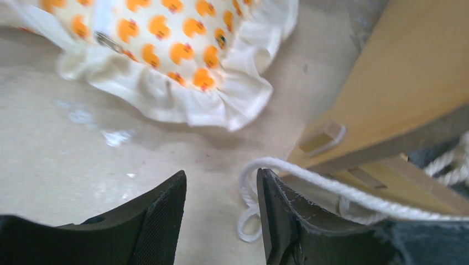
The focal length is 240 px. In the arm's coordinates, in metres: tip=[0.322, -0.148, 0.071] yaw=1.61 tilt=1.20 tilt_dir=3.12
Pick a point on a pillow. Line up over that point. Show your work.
Pillow: at (178, 54)
Going straight down, the gripper lands at: (217, 186)
Error right in the picture ≈ -0.036 m
Error up in the picture ≈ 0.081 m
Picture right, in the arm's axes = (cos(yaw), sin(yaw)) = (cos(1.61), sin(1.61)) = (-0.039, 0.999)
Picture up, in the arm's axes = (-sin(yaw), cos(yaw)) = (-0.999, -0.039)
Move = error right * picture right + error up * picture up = -0.036 * (-0.039, 0.999) + 0.081 * (-0.999, -0.039) = (-0.080, -0.039) m
New position = tip + move = (0.322, -0.148) + (-0.080, -0.039) = (0.242, -0.187) m
Distance to move = sqrt((-0.080)^2 + (-0.039)^2) = 0.089 m
Already lined up (within 0.02 m)? 0.089 >= 0.02, so no
